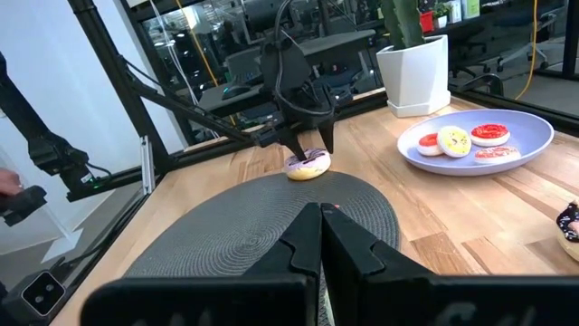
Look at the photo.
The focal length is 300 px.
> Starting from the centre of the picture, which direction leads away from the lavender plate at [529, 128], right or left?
left
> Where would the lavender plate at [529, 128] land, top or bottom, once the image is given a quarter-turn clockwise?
bottom
